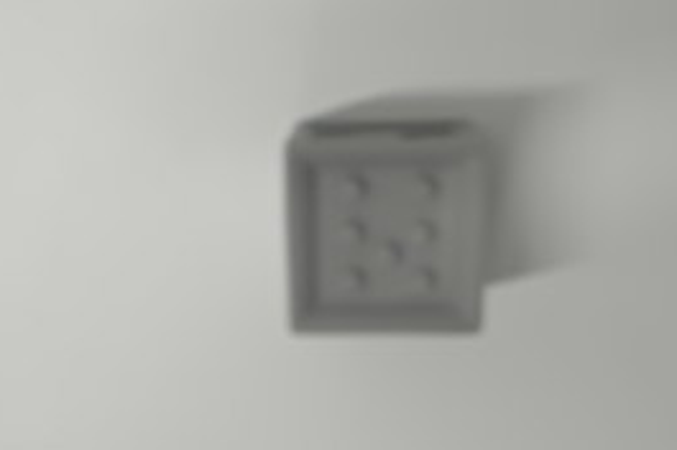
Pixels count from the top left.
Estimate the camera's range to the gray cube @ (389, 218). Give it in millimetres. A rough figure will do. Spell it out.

three hundred fifty-six millimetres

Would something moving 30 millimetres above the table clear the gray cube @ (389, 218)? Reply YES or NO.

NO

